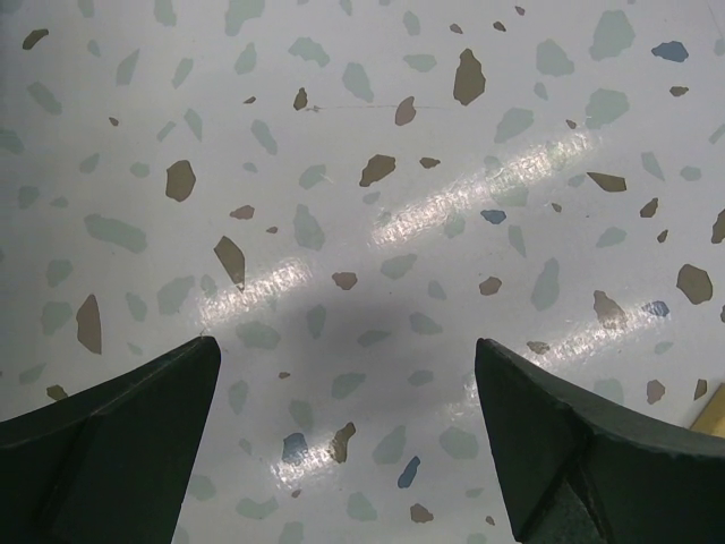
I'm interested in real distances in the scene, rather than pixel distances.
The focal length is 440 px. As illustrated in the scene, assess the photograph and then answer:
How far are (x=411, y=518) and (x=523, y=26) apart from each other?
0.231 metres

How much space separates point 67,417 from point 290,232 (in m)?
0.132

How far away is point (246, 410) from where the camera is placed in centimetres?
20.4

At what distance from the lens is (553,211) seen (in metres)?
0.199

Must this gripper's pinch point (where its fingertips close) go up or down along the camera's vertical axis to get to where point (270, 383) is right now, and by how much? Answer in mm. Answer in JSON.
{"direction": "down", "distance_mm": 25}

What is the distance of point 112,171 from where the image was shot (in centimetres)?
20.4

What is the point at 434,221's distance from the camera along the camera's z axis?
201 mm

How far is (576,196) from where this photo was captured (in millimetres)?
199

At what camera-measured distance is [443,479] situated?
0.202m

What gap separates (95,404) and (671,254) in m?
0.224

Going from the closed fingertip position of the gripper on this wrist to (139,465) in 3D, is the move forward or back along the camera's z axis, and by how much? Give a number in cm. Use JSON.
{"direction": "back", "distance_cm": 5.2}

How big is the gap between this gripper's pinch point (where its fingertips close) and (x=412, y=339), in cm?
6.1

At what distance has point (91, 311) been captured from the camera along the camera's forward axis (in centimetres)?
20.5

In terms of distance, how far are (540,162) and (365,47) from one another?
0.315ft

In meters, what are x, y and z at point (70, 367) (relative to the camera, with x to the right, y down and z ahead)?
(-0.141, 0.043, 0.206)

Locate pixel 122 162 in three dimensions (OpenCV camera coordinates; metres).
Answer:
(-0.115, -0.053, 0.204)

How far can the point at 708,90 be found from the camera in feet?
0.647

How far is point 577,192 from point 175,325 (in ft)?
0.639

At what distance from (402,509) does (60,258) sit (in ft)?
0.650

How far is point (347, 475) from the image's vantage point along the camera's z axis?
0.667ft

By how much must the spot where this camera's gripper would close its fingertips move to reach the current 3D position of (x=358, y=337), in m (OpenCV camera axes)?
(0.003, 0.004, 0.054)

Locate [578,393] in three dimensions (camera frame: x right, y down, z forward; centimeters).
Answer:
(4.5, 2.5, 9.5)
